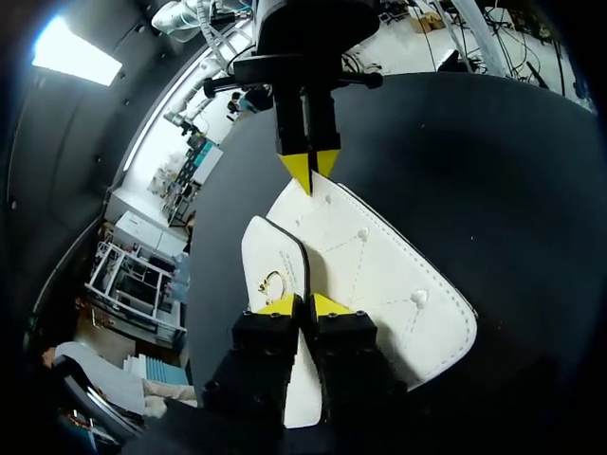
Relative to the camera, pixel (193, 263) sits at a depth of 0.579 m.
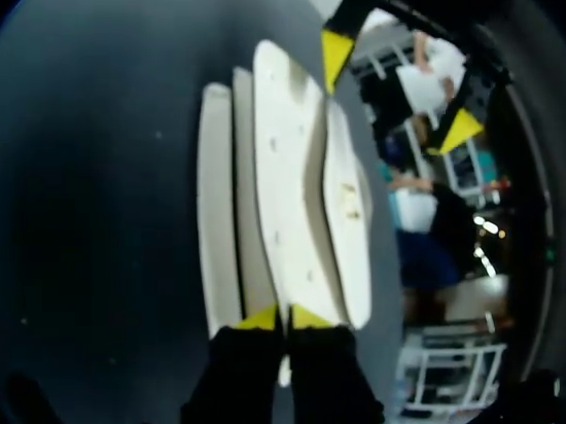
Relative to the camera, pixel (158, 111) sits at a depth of 0.114 m.
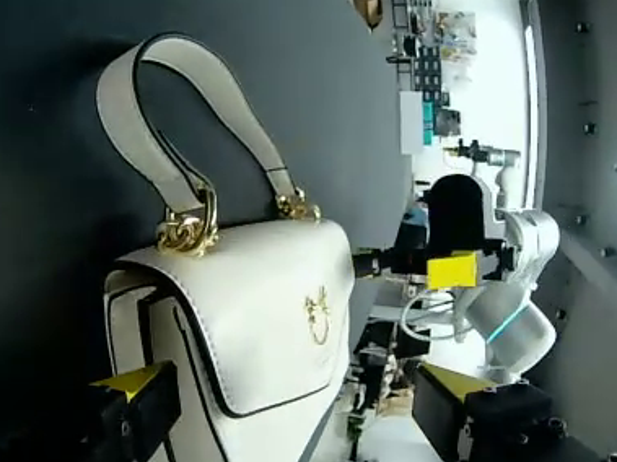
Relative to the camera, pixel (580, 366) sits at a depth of 3.383 m.
